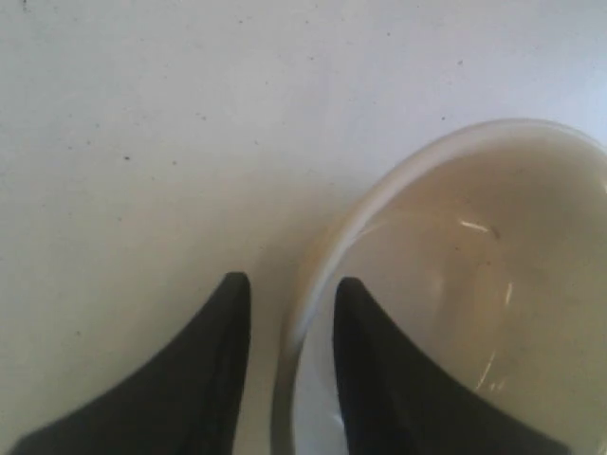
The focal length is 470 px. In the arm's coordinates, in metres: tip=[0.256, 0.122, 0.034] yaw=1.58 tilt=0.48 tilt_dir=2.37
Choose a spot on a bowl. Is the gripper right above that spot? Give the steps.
Bowl: pixel (474, 284)
Going straight down, the gripper lands at: (267, 305)
Gap right in the picture ≈ 0.072 m
Gap up in the picture ≈ 0.004 m
Picture right, in the arm's axes = (cos(yaw), sin(yaw)) = (cos(1.58), sin(1.58)) = (-0.009, 1.000)
Picture up, in the arm's axes = (-sin(yaw), cos(yaw)) = (-1.000, -0.009)
Move = gap right * picture right + gap up * picture up = 0.072 * (-0.009, 1.000) + 0.004 * (-1.000, -0.009) = (-0.005, 0.072) m
Goal = tip + move = (0.256, 0.122) + (-0.005, 0.072) = (0.251, 0.194) m
Distance to move = sqrt((-0.005)^2 + 0.072^2) = 0.072 m
Lined up (within 0.02 m)? 0.072 >= 0.02, so no
